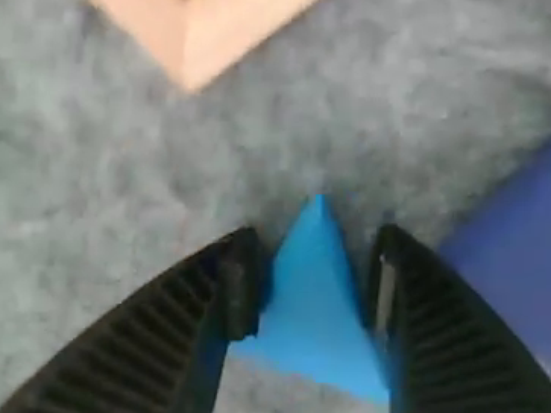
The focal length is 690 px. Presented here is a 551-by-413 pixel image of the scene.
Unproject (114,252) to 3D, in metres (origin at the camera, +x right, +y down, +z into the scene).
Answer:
(-0.030, 0.009, 0.131)

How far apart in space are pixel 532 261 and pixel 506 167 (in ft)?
0.06

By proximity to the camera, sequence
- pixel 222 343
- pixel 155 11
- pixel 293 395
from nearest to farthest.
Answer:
pixel 155 11 → pixel 222 343 → pixel 293 395

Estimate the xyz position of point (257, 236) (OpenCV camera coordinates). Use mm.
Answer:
(-3, 5, 125)

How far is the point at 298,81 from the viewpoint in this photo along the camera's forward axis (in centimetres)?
11.0

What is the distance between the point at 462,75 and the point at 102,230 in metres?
0.07

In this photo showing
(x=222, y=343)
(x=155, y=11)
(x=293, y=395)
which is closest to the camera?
(x=155, y=11)

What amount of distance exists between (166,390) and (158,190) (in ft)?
0.14

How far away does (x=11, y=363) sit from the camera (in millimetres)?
149

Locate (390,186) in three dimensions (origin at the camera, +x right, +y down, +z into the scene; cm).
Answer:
(2.0, -0.4, 12.0)

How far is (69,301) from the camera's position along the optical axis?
0.452ft

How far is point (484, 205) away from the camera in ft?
0.40

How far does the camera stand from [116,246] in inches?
5.12

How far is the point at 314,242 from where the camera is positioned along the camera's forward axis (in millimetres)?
119

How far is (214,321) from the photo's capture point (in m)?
0.11

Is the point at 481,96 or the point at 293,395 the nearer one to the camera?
the point at 481,96

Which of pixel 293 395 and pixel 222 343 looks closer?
pixel 222 343

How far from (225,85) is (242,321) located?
39 millimetres

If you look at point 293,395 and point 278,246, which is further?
point 293,395

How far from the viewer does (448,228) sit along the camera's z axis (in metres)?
0.12

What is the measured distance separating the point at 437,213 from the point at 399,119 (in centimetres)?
2.0

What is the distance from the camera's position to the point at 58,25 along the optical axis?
10.7 centimetres
